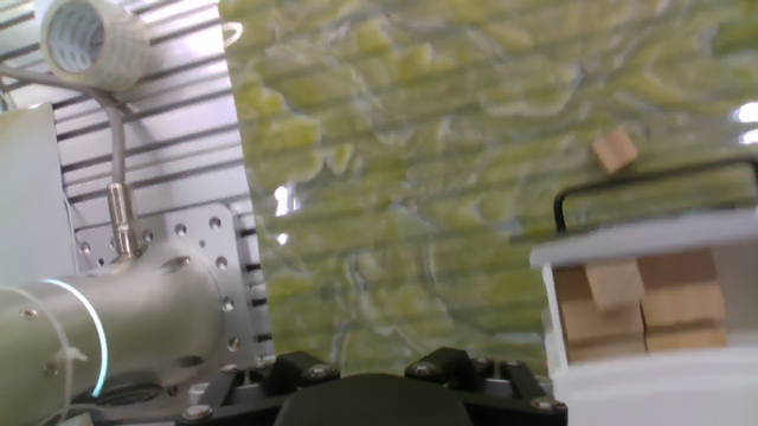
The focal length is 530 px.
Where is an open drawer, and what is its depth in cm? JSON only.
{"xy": [644, 302], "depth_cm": 35.7}
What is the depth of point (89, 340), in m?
0.451
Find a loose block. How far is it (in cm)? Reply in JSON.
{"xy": [615, 149], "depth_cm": 47.6}
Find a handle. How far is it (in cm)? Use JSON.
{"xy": [655, 176], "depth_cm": 49.4}
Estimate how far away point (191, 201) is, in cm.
62.4
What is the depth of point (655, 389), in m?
0.317
